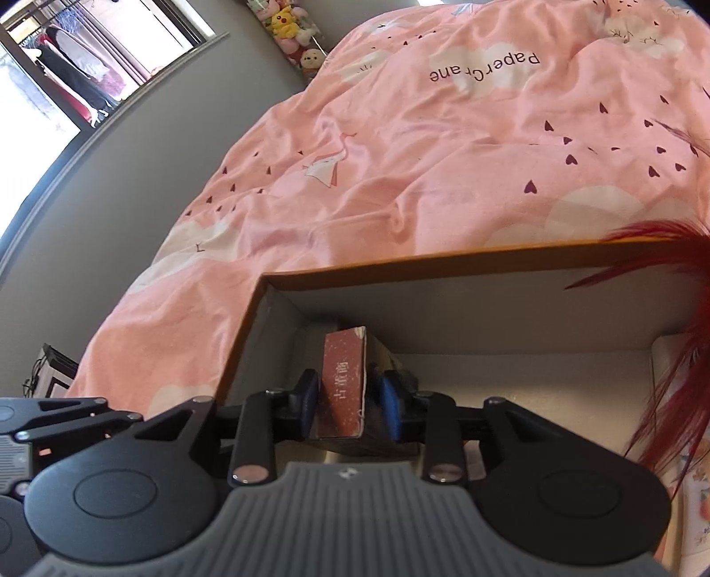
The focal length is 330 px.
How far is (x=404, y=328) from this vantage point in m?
0.205

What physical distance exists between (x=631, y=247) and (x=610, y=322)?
6.6 cm

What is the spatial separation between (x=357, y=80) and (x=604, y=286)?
0.621 meters

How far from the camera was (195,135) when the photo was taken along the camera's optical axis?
1.360 meters

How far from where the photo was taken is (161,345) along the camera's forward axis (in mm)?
288

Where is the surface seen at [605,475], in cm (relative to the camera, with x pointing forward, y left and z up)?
(4.5, -5.2, -3.6)

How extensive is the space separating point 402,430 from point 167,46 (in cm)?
228.6

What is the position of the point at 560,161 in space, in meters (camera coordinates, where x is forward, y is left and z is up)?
(0.207, -0.165, 0.108)

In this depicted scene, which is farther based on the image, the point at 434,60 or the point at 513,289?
the point at 434,60

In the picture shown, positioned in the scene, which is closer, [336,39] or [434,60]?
[434,60]

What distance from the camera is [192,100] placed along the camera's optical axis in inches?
51.45

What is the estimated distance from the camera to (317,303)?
7.94 inches

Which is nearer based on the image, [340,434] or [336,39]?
[340,434]

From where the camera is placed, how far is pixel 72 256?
979mm

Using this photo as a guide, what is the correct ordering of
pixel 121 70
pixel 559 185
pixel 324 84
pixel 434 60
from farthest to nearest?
pixel 121 70
pixel 324 84
pixel 434 60
pixel 559 185

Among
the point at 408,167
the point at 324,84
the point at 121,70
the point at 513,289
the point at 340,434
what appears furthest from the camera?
the point at 121,70

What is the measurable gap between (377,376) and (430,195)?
18.6 cm

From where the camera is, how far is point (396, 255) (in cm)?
28.0

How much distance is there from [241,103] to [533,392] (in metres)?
1.899

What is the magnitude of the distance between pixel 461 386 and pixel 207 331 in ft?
0.734

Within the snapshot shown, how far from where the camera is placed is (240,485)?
52 millimetres

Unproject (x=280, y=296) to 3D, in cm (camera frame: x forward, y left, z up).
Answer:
(20.3, 4.3, 0.1)

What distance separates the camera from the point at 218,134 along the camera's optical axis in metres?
1.458
